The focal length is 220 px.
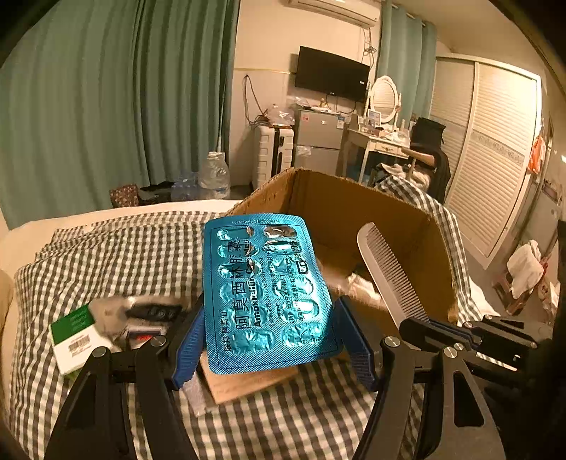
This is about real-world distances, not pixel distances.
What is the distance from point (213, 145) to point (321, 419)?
2114 mm

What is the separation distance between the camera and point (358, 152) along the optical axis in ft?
5.922

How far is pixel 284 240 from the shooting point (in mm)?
134

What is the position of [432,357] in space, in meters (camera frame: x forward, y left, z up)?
(0.062, -0.065, -0.047)

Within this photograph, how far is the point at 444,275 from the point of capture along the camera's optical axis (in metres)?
0.206

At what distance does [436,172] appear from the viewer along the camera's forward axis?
1.209m

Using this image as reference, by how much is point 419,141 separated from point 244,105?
72.81 inches

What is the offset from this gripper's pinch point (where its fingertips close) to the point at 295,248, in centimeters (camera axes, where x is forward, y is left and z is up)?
(0.1, -1.3, 3.1)

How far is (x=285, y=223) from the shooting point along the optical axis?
0.143 meters

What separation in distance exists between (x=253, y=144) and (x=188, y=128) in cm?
65.1

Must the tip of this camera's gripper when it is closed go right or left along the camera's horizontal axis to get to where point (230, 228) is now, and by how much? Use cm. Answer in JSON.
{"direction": "left", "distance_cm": 2.7}

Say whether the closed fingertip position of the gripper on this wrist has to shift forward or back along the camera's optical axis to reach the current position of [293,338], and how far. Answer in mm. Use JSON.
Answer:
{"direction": "back", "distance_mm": 33}

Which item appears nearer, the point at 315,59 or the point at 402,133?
the point at 315,59

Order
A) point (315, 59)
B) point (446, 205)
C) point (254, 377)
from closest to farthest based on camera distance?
point (254, 377), point (315, 59), point (446, 205)

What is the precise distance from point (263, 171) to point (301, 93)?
87.0 centimetres

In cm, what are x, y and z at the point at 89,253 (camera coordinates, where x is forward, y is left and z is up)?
(32.5, 37.8, -2.3)

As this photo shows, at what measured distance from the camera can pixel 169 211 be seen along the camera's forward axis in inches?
18.49

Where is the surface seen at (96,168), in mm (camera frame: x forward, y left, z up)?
(979, 1132, 469)

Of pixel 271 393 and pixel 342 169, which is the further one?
pixel 342 169

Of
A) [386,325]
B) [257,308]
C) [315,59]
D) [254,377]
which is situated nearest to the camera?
[257,308]

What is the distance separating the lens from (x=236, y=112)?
169.2 centimetres

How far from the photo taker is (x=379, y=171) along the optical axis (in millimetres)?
1528

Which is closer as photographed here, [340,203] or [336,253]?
[340,203]

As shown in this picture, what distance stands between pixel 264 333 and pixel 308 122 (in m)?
1.734

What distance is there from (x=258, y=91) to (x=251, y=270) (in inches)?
79.46

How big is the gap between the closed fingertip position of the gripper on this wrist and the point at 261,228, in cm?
4.5

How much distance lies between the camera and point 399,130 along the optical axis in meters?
1.850
